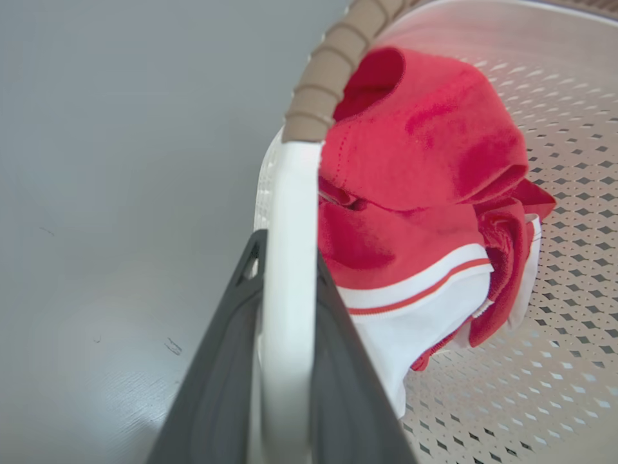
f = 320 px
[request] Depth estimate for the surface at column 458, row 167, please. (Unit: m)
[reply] Approx. 0.146m.
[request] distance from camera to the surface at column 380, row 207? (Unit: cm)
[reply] Approx. 13.9cm.
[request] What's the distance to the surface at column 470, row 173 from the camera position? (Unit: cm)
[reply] Approx. 14.8cm.
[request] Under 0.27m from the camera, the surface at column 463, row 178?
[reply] Yes.
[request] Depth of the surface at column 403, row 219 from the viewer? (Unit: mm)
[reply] Approx. 147mm.
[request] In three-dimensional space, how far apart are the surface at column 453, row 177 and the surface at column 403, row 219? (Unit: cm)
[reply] Approx. 2.9cm.
